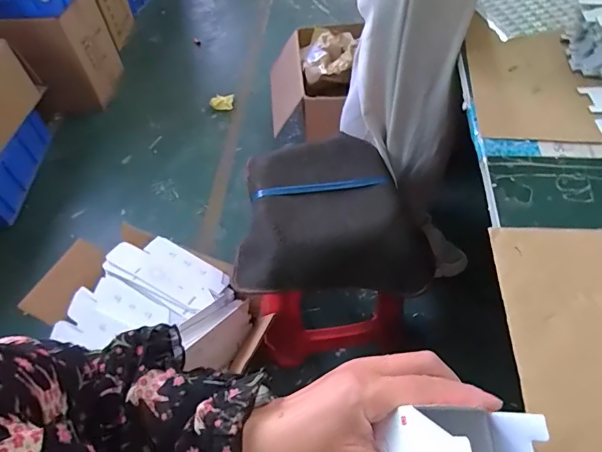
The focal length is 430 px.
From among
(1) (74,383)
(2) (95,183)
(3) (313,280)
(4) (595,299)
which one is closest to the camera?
(1) (74,383)

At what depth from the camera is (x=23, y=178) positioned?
1586 millimetres

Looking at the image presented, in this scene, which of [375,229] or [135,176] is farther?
[135,176]

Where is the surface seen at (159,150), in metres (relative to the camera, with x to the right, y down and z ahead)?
(-0.549, -0.296, 1.725)

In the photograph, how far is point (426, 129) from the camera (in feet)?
2.875

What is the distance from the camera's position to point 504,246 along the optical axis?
0.474 metres

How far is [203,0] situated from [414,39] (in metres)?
2.178

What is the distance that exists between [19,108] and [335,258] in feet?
4.246

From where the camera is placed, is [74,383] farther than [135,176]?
No

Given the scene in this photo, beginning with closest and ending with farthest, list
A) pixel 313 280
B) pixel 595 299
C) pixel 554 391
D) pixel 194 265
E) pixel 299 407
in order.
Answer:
pixel 299 407 < pixel 554 391 < pixel 595 299 < pixel 313 280 < pixel 194 265

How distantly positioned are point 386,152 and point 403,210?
0.202 metres

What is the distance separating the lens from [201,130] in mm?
1741

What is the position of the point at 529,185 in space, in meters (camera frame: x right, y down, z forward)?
(0.294, -0.052, 0.535)

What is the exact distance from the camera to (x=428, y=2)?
0.655m

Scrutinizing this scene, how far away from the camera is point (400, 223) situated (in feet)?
2.711

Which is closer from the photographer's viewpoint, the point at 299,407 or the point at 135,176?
the point at 299,407

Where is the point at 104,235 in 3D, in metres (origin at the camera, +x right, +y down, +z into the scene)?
(-0.674, 0.032, 1.535)

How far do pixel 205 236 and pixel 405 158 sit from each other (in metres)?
0.782

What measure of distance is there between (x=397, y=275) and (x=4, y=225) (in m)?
1.356

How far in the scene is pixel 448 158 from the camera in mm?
978

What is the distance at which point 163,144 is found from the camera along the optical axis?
174.3 cm

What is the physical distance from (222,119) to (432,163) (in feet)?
3.650

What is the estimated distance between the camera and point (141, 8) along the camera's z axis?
2438 millimetres
